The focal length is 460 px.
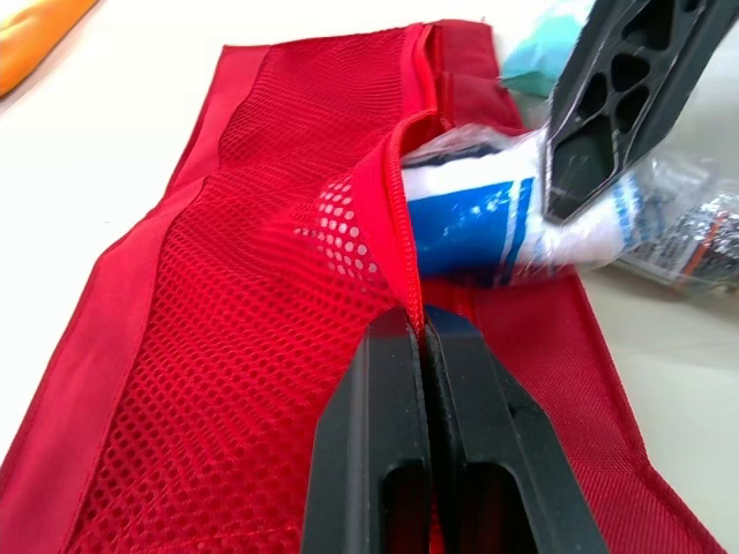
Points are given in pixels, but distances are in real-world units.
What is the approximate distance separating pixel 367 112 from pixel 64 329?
156 millimetres

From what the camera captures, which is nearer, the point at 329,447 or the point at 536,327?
the point at 329,447

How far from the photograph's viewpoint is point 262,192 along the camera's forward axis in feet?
0.600

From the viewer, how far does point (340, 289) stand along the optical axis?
127mm

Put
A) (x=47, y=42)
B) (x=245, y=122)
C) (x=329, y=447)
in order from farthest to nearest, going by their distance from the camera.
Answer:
(x=47, y=42) > (x=245, y=122) > (x=329, y=447)

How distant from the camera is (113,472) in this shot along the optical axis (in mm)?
119

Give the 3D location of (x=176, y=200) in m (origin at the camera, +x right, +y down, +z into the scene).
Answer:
(-0.086, -0.034, 0.200)

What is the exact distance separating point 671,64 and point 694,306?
7.2cm

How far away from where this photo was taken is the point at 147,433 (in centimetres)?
12.2

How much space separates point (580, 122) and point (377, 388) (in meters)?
0.086

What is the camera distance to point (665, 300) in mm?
135

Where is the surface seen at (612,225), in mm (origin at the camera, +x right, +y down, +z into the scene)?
(61, -13, 114)

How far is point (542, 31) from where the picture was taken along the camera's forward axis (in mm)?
211

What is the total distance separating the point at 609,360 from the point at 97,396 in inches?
5.90

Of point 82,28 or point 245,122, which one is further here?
point 82,28

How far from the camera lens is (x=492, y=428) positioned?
0.200ft

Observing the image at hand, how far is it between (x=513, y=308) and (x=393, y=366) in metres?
0.071

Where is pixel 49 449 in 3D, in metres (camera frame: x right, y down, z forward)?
(-0.097, 0.052, 0.135)

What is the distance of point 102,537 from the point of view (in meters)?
0.109

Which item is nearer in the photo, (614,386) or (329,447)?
(329,447)

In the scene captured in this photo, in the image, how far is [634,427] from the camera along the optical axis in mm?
112

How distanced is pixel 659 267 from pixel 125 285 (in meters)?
0.180

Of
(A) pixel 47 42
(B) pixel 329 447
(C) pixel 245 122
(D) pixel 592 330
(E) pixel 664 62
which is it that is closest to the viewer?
(B) pixel 329 447
